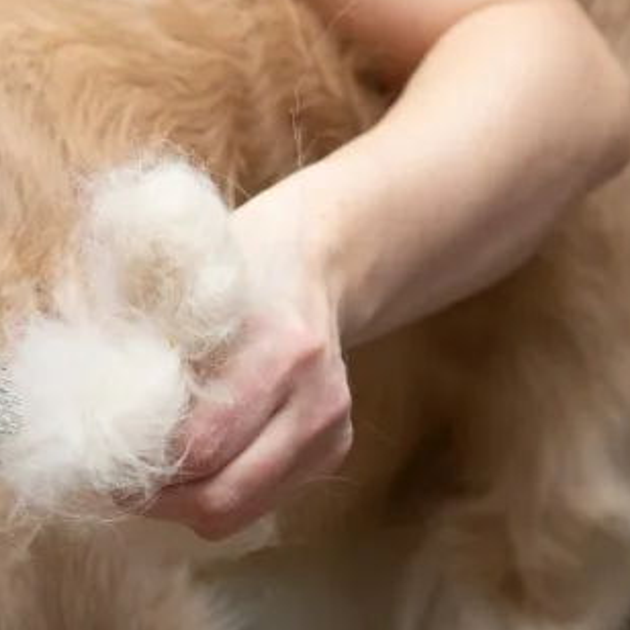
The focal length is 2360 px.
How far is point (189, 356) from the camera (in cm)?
83.4
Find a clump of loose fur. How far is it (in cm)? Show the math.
Pixel: (127, 334)
Edges: (50, 506), (197, 170)
Size in the image = sqrt((197 - 50)**2 + (506 - 170)**2) = 367 px
True size ~ 12.9 cm
Distance = focal length * true size / size in the image = 2360 * 12.9 / 367 = 83.0 cm
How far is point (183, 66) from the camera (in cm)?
101.3
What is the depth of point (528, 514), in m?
1.124
